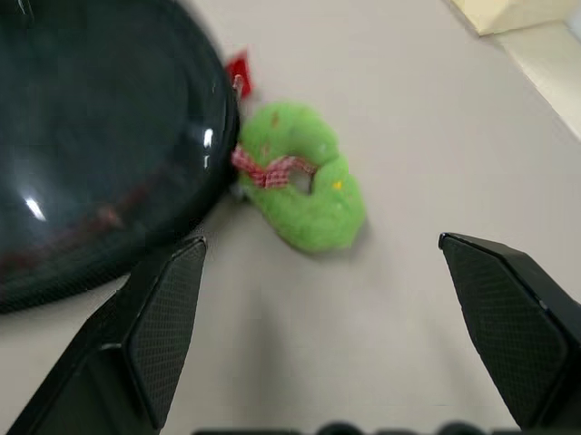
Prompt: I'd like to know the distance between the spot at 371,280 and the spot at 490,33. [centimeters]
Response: 32.4 cm

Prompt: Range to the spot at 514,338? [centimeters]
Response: 7.1 cm

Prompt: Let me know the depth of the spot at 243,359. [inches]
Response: 5.5 in

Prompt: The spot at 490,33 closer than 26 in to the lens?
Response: yep

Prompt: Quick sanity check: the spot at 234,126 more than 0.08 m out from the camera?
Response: yep

